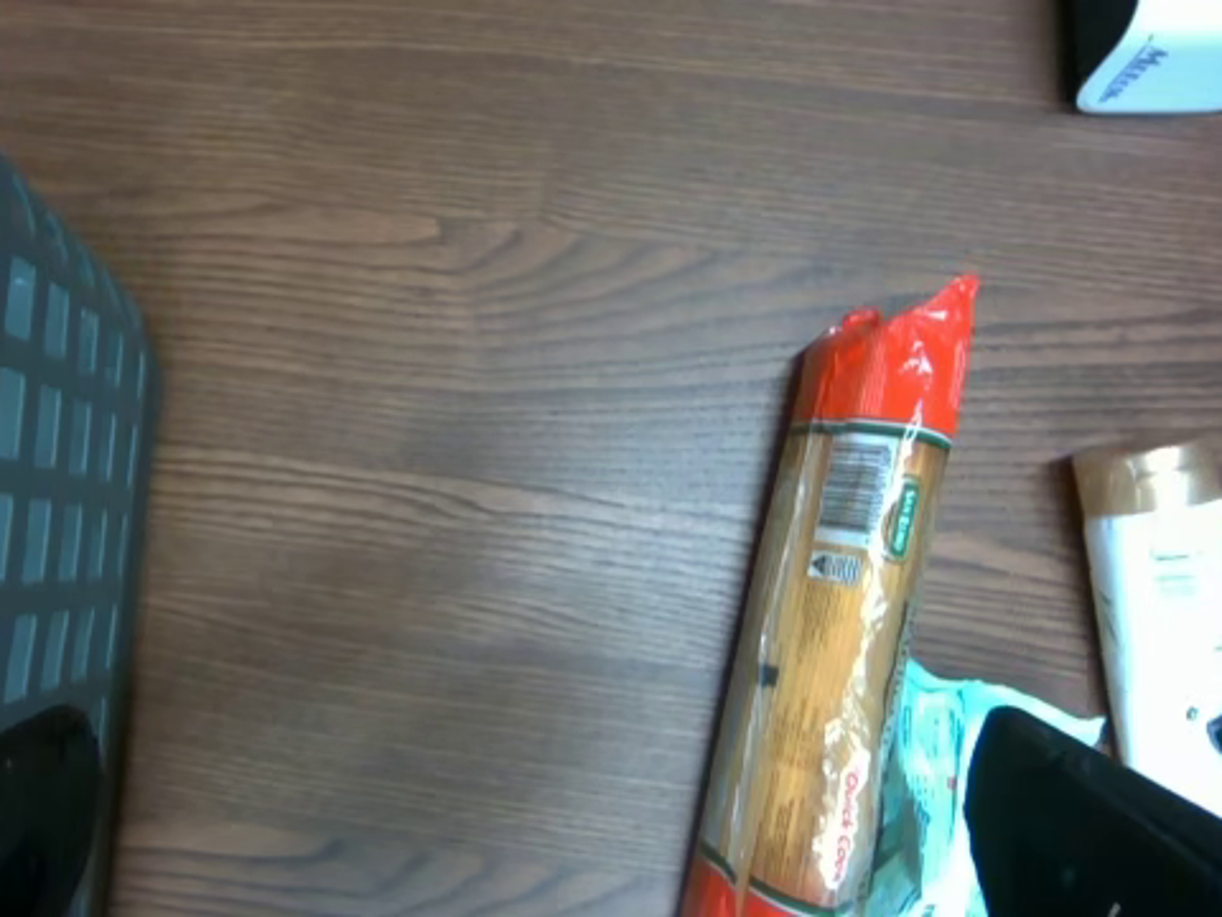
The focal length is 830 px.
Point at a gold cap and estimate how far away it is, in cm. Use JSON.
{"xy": [1141, 475], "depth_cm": 33.0}
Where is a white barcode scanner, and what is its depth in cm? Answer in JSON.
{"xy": [1174, 54], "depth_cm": 35.3}
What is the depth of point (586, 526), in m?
0.370
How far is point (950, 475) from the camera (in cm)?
37.2
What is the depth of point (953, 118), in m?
0.396
